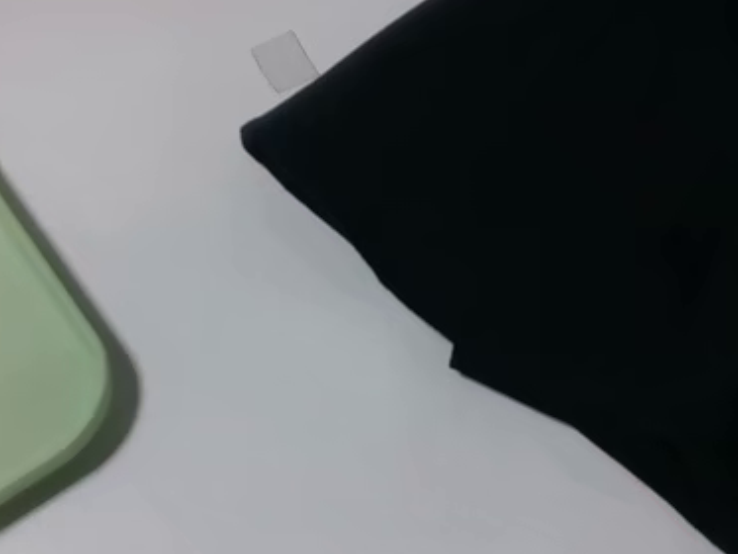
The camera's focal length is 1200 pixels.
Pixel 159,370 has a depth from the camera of 42 centimeters.
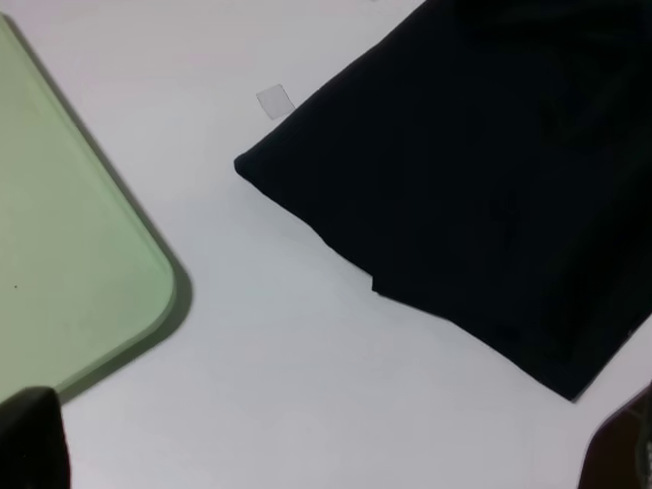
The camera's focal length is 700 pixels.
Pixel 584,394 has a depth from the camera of 36 centimeters.
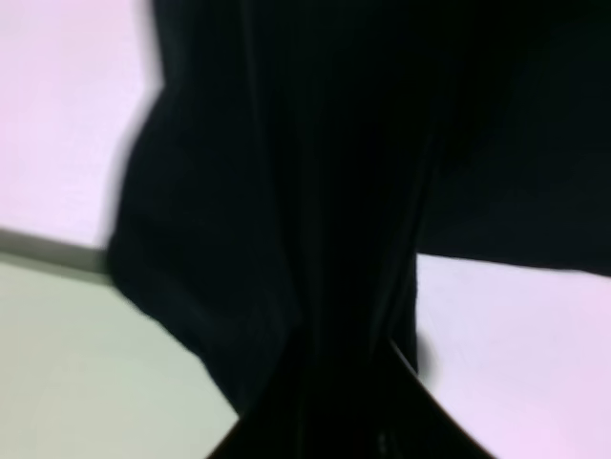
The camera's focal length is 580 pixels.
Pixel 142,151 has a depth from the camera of 25 centimeters.
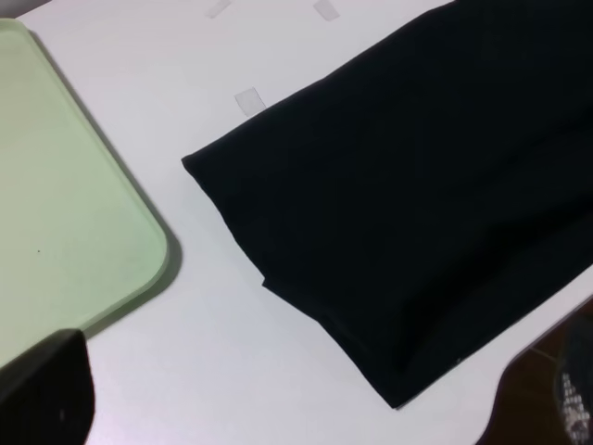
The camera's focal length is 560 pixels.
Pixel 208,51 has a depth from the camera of 52 centimeters.
